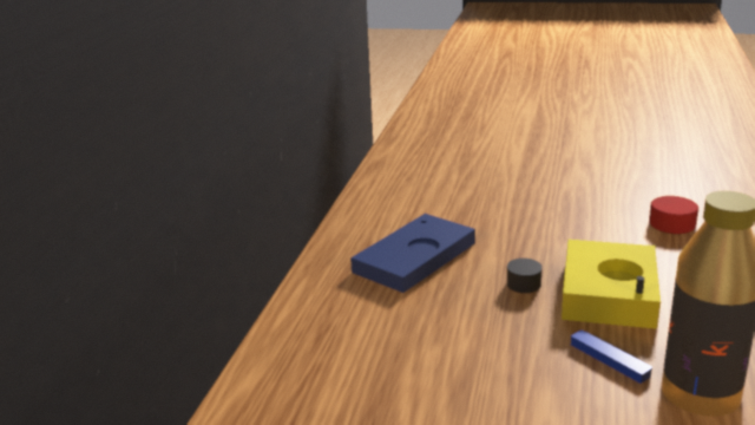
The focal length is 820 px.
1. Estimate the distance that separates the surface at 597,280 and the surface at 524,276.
0.060 m.
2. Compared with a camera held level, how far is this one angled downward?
26°.
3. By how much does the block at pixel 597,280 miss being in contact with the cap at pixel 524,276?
0.019 m.
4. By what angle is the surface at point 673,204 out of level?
0°.
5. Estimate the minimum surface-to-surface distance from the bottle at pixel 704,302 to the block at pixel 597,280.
0.051 m.
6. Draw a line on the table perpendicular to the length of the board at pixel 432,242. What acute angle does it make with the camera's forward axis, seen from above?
50°.
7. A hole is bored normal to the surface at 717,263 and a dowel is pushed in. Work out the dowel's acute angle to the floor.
25°.
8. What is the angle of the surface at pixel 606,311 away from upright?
0°.
